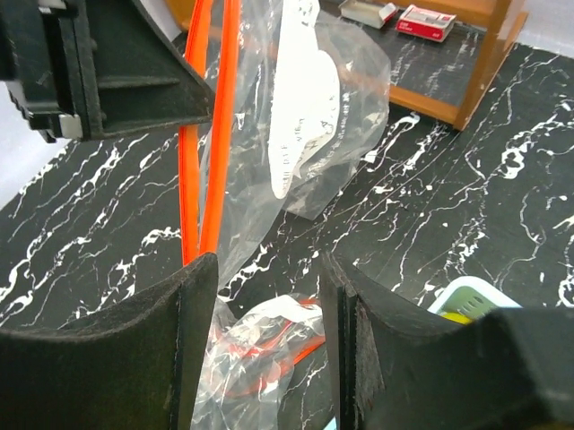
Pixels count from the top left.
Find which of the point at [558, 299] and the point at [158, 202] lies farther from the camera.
The point at [158, 202]
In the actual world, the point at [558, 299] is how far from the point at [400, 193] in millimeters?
Around 184 millimeters
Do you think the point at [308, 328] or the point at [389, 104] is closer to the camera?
The point at [308, 328]
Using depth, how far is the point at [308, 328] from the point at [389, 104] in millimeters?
Around 313 millimeters
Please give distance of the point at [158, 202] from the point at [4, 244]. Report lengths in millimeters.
Around 239 millimeters
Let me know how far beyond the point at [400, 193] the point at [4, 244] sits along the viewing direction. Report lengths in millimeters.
Around 86 millimeters
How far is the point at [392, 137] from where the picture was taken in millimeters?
Around 445 millimeters
